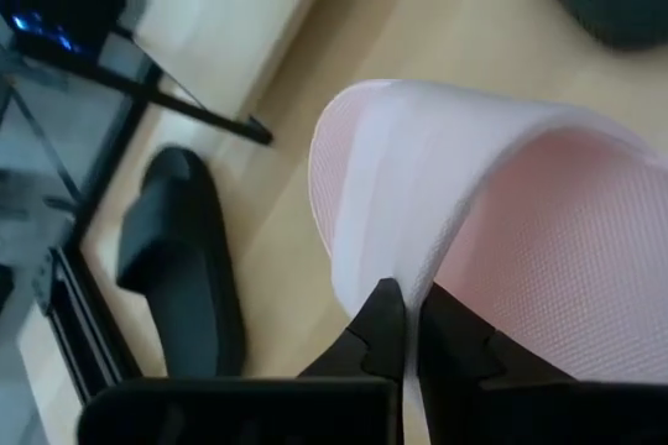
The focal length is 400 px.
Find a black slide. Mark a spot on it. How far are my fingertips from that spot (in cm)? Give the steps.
Where the fingertips would meet: at (394, 297), depth ≈ 11.0 cm
Black slide: at (173, 255), depth ≈ 33.1 cm
Forward = object depth - fingertip depth = 33.1 - 11.0 = 22.1 cm
Right of the fingertips ≈ -16.2 cm
Down from the fingertips ≈ 0.4 cm
Distance = √(forward² + right² + down²) = √(22.1² + (-16.2)² + 0.4²) = 27.4 cm
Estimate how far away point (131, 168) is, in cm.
45.2
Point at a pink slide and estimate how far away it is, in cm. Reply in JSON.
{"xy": [497, 197], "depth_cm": 14.5}
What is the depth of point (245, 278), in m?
0.337
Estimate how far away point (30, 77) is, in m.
2.693
